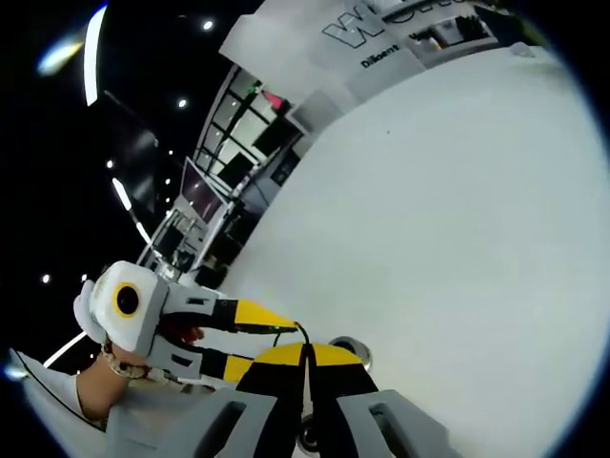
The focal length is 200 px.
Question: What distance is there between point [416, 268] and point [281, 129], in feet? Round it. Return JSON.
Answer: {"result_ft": 11}

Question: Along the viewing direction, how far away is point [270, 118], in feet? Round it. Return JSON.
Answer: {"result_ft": 10}

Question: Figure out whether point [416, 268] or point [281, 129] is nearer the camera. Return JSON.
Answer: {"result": "point [416, 268]"}

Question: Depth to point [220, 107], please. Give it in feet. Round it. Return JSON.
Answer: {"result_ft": 10}

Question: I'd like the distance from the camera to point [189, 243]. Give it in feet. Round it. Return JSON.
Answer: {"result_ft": 14}

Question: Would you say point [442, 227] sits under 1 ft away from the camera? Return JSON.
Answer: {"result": true}

